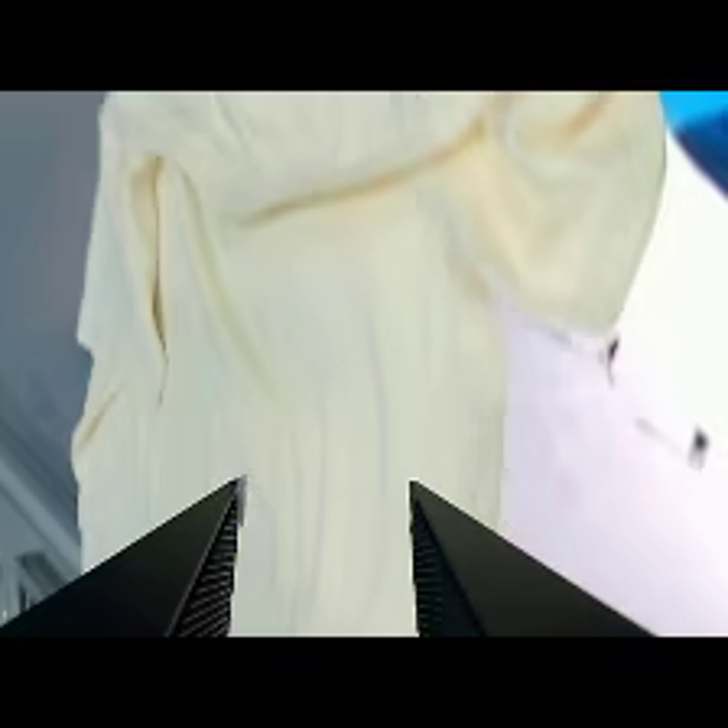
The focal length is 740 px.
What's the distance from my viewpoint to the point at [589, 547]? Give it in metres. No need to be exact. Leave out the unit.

0.34

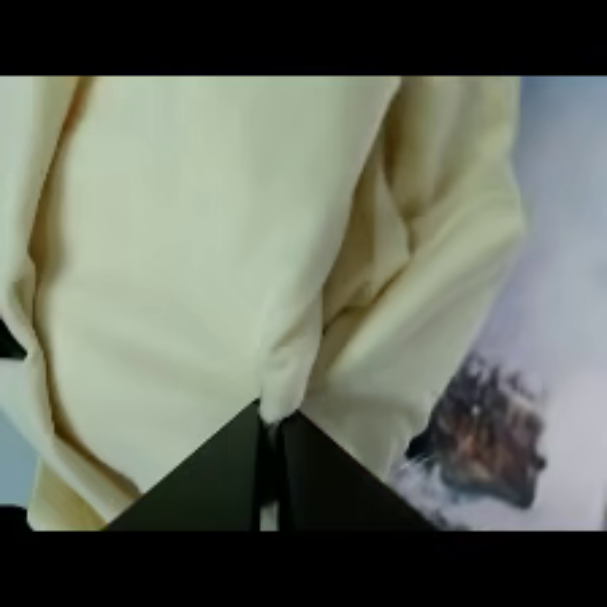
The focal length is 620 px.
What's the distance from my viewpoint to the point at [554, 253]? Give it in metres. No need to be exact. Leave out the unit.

0.21

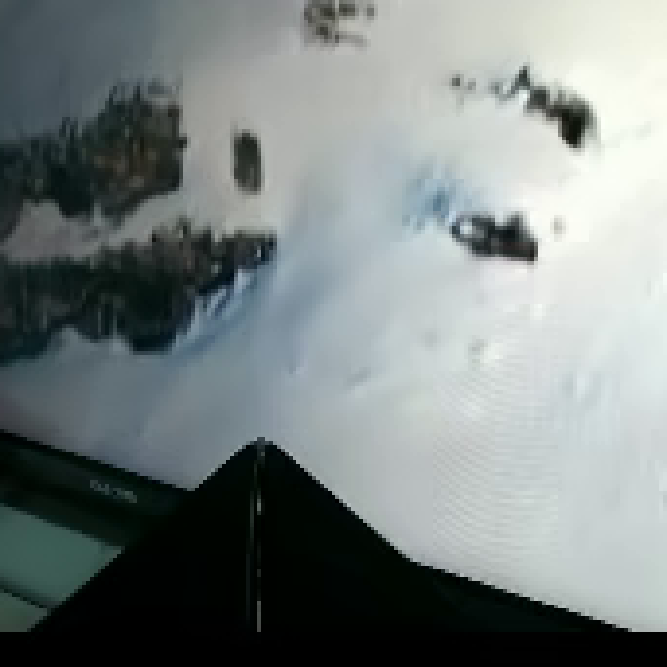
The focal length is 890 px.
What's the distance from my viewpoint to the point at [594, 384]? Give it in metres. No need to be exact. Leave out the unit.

0.34

